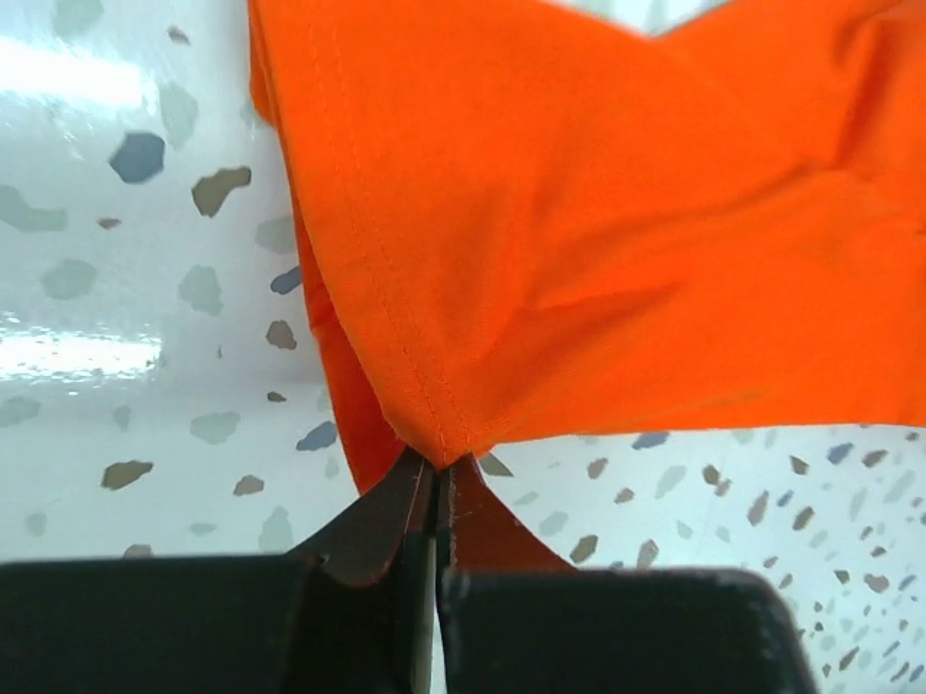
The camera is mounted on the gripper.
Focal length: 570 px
Moving straight along its axis, the tool tip reaches the level of the orange cloth at [576, 224] after 9 centimeters.
Relative to the end effector, the orange cloth at [576, 224] falls on the right.
